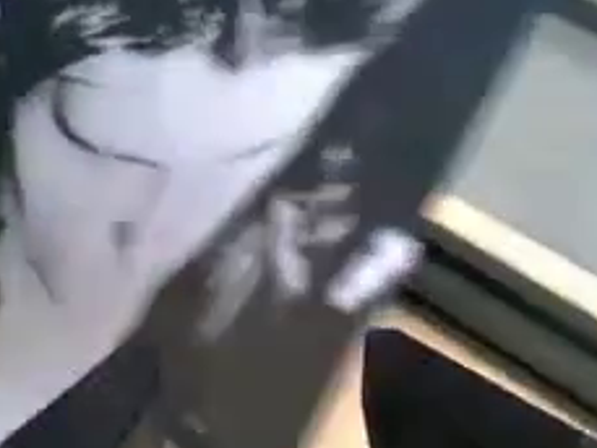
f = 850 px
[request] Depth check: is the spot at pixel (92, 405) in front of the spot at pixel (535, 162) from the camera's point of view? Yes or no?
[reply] yes
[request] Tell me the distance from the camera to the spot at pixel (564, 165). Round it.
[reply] 29 centimeters
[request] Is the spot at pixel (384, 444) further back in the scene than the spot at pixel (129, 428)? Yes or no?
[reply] yes
